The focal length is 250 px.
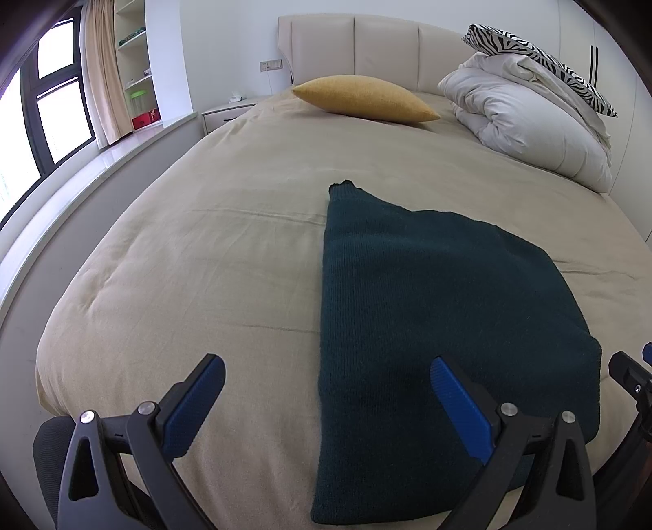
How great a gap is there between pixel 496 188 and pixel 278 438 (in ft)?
1.46

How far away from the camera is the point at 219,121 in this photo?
1.29 metres

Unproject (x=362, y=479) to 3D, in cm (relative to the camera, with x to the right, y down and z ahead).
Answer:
(1.8, 9.7, 9.3)

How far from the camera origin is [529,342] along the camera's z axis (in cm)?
13.3

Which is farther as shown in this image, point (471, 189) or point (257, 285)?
point (471, 189)

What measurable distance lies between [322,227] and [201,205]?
0.16m

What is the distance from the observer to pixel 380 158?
36.1 cm

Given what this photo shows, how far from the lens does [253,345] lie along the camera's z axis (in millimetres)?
157

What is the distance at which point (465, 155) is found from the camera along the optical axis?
16.45 inches

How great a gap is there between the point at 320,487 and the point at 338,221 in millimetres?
199

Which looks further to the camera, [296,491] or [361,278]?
[361,278]

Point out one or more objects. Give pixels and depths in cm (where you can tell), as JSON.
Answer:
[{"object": "window ledge", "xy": [82, 171]}, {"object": "white folded duvet", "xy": [530, 126]}, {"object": "yellow pillow", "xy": [363, 100], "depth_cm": 50.6}, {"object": "zebra pillow", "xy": [542, 53]}, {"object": "dark green knitted garment", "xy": [428, 294], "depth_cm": 16.0}]

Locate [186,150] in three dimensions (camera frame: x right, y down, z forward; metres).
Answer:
(-0.882, -0.823, 1.229)

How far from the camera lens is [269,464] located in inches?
4.29

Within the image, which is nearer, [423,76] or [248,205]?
[248,205]

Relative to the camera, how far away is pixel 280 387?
5.52 inches

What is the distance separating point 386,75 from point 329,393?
178.4 centimetres

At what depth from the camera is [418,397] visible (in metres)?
0.12
